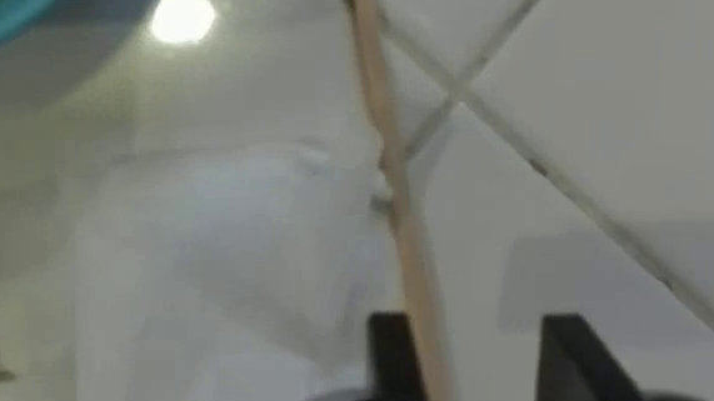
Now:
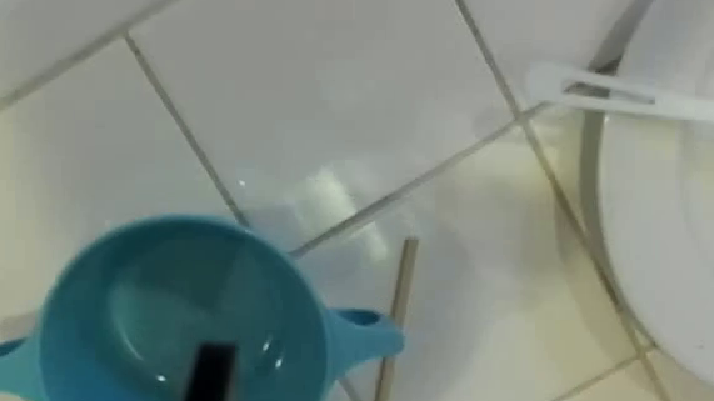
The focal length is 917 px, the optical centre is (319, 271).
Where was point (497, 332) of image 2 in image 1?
out of view
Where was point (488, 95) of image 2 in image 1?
out of view
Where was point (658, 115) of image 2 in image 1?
out of view
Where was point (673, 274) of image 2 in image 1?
out of view
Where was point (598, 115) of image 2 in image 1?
out of view
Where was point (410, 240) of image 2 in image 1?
out of view
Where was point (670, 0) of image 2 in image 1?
out of view
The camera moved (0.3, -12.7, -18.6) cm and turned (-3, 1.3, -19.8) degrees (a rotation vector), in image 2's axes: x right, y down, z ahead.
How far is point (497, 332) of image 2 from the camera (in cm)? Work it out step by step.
Same point in image 1: out of view, so can't triangulate
Depth ≈ 37.2 cm
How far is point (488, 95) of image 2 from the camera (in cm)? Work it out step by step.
Same point in image 1: out of view, so can't triangulate
Depth ≈ 34.6 cm
